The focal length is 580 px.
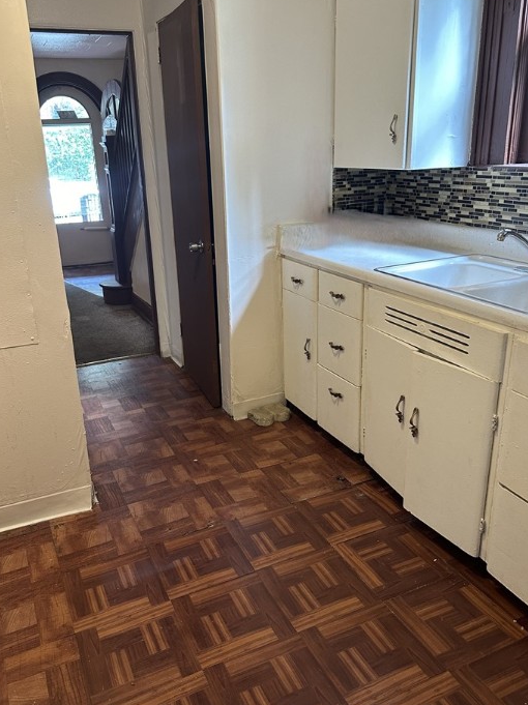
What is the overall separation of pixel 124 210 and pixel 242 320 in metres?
2.53

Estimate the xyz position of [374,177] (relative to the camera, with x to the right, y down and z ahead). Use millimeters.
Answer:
(581, -922, 3069)

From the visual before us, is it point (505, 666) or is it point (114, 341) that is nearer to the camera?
point (505, 666)

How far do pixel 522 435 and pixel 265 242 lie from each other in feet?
5.21

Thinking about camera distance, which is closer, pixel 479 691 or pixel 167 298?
pixel 479 691

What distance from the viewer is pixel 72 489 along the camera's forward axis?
2.28m

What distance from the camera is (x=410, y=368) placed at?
81.6 inches

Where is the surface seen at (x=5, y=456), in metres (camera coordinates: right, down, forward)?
(-0.96, 0.38, 2.15)

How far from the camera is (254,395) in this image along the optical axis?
304 cm

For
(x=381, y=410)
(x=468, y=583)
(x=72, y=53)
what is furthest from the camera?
(x=72, y=53)

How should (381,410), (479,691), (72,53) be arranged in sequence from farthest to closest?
1. (72,53)
2. (381,410)
3. (479,691)

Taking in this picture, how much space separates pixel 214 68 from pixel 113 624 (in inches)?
87.3

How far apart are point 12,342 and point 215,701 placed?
132 cm

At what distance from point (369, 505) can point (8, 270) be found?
5.22ft

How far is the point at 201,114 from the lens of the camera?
104 inches

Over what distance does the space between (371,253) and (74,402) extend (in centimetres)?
140

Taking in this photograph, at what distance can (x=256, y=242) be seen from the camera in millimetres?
2809

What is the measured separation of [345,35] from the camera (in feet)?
8.68

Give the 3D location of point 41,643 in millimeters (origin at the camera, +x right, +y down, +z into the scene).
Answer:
(-651, 853, 1702)

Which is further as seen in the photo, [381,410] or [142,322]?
[142,322]

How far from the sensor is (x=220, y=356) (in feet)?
10.0

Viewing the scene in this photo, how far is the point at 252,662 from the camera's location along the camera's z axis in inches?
64.0

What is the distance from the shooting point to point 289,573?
195 centimetres
